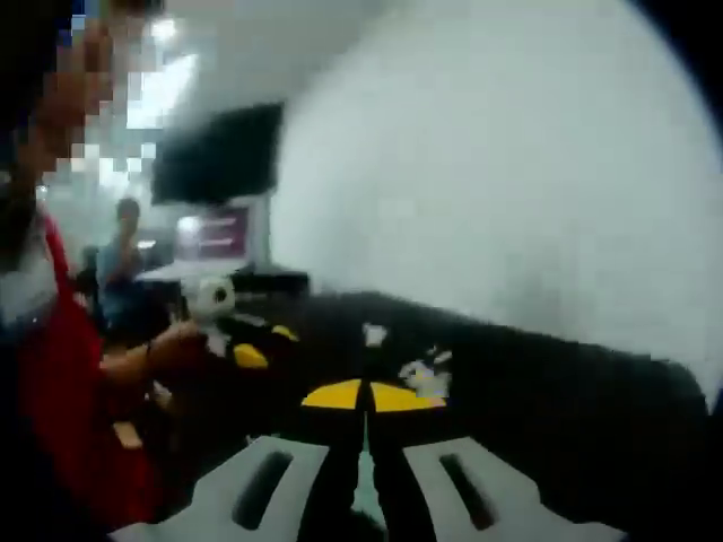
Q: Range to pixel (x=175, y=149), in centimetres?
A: Roughly 66.6 cm from the viewpoint.
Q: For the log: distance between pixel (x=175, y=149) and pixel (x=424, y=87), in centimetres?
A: The distance is about 101.5 cm.
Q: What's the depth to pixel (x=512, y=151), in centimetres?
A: Depth: 47.4 cm.
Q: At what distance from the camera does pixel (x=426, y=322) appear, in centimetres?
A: Roughly 60.3 cm from the viewpoint.
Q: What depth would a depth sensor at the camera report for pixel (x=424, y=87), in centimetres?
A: Close to 64.7 cm.
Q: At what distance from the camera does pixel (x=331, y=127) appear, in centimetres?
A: I'd estimate 116.9 cm.
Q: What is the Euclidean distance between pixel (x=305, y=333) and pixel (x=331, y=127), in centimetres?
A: Approximately 117.0 cm.
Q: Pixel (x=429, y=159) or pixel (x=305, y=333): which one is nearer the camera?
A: It's pixel (x=305, y=333).
